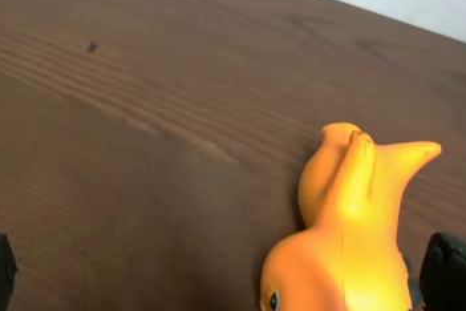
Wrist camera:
- sideways move needed to align with the orange plastic toy (mm)?
= 54 to the right
- How far forward of the tool tip is the orange plastic toy, along the tool axis (mm)? Digits only.
= 59
